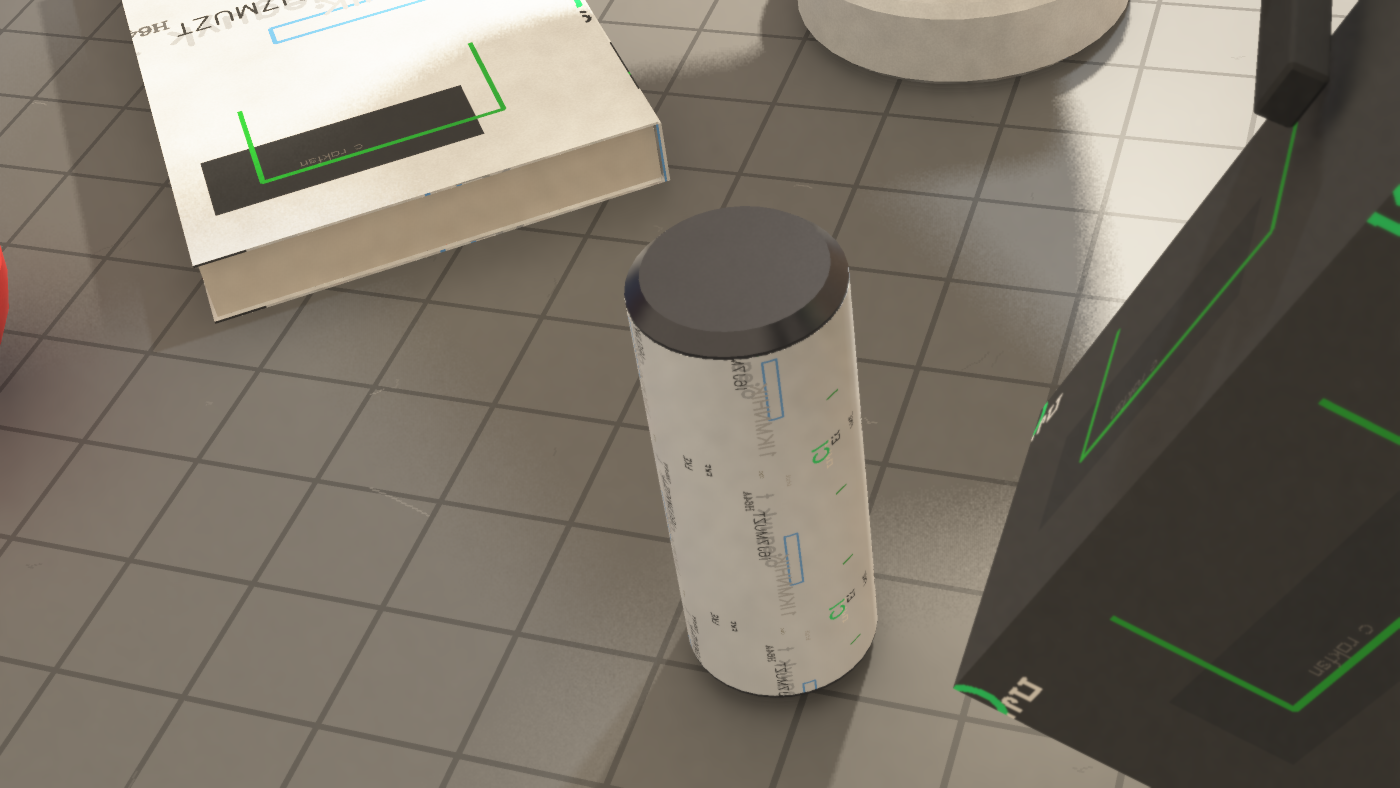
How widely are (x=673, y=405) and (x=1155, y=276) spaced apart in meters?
0.159

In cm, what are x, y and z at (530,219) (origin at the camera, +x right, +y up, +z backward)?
(-6.0, 6.2, -68.8)

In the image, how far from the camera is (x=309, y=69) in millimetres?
729

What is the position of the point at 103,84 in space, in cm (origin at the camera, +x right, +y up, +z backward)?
(-24.3, 12.6, -78.7)

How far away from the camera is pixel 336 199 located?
2.191 ft

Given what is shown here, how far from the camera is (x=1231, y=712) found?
0.295 m

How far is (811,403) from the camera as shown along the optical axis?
450 mm

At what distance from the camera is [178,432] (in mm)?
631

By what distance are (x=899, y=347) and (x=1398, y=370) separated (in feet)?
1.257

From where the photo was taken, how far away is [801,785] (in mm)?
504

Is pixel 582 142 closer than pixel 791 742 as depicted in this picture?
No

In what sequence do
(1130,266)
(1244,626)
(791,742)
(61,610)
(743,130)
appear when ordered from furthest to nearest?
(743,130) > (1130,266) > (61,610) > (791,742) > (1244,626)

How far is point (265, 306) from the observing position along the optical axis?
0.671 m

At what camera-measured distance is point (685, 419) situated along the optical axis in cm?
45.4

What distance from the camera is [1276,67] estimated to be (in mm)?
257

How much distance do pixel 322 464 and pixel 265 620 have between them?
6.3 cm

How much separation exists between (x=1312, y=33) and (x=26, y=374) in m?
0.512

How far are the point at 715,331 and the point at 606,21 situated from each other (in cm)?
37.1

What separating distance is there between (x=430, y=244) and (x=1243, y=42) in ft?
1.014

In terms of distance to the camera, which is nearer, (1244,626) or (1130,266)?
(1244,626)

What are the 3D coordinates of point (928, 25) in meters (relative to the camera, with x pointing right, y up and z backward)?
(0.083, 0.133, -0.699)

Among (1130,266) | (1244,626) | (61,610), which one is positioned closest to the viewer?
(1244,626)

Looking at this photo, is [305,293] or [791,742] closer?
[791,742]
